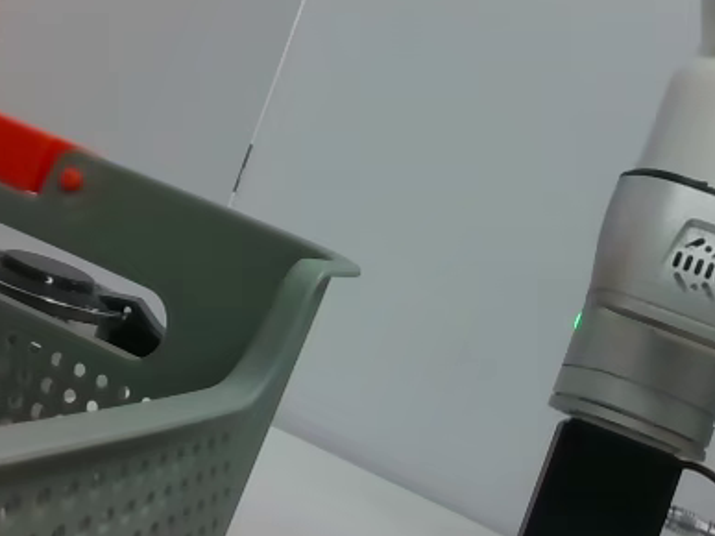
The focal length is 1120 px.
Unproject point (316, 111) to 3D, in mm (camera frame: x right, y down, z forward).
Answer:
(-33, -128, 920)

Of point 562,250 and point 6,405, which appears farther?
point 562,250

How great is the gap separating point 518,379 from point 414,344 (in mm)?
86

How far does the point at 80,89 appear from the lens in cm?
67.4

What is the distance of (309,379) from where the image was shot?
913 mm

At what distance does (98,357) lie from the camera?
1.319 ft

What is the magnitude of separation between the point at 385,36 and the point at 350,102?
2.33 inches

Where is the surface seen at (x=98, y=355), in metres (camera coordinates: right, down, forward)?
(-0.093, 0.031, 0.402)

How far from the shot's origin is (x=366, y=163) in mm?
905

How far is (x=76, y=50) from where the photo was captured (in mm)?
658

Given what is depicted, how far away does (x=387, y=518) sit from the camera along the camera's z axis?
2.545 feet

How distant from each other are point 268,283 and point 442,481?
53.1 centimetres

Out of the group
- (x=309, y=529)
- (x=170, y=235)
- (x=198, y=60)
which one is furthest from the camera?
(x=198, y=60)

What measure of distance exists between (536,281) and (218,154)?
0.265m

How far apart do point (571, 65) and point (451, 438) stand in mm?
299

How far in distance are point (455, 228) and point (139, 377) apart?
51.1 centimetres

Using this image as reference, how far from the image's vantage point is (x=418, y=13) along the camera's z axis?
894mm

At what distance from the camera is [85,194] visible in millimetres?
407

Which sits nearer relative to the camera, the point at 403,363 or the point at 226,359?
the point at 226,359

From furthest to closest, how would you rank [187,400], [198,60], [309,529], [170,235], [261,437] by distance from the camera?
[198,60], [309,529], [170,235], [261,437], [187,400]

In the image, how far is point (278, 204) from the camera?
928 millimetres

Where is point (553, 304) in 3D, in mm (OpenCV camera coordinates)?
(148, 27, 851)

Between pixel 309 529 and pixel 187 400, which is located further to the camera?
pixel 309 529
